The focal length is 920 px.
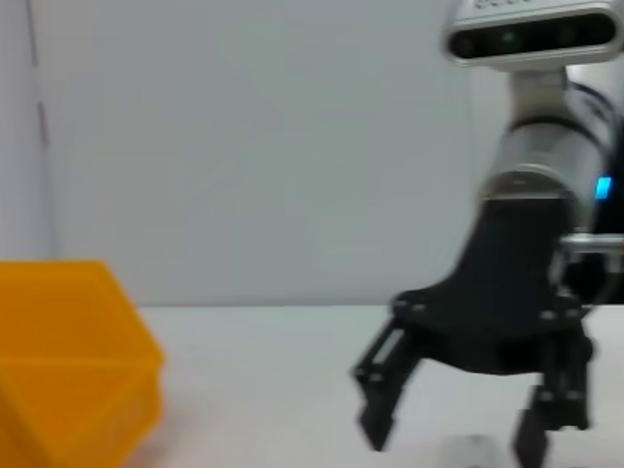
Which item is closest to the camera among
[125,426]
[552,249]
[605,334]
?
[552,249]

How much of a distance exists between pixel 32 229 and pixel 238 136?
213mm

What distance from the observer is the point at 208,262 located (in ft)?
2.856

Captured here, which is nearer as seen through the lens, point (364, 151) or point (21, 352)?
point (21, 352)

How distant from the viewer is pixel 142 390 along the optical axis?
20.78 inches

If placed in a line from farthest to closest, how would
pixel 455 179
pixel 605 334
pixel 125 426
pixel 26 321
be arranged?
pixel 455 179 → pixel 605 334 → pixel 26 321 → pixel 125 426

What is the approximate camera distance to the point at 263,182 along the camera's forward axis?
2.770ft

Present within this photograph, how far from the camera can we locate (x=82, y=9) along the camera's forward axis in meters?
0.836

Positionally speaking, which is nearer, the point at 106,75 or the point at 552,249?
the point at 552,249

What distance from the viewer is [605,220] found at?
45.71 inches

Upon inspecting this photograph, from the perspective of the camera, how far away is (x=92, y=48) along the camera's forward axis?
0.842 metres

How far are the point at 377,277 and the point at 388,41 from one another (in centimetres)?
21.4

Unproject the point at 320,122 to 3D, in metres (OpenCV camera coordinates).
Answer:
(0.008, -0.101, 0.823)

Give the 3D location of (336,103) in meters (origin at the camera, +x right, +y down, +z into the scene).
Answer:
(0.022, -0.117, 0.817)

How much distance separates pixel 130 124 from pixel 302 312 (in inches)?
9.39

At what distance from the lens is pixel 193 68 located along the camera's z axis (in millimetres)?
832

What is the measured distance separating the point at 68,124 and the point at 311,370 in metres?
0.354

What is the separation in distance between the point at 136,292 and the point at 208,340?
14.6 cm

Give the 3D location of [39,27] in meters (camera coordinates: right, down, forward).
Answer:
(-0.254, -0.193, 0.846)

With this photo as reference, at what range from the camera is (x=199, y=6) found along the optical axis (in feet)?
2.688

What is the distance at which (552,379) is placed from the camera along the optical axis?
0.403 meters

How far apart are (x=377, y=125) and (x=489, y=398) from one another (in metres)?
0.287

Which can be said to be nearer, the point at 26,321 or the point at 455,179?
the point at 26,321
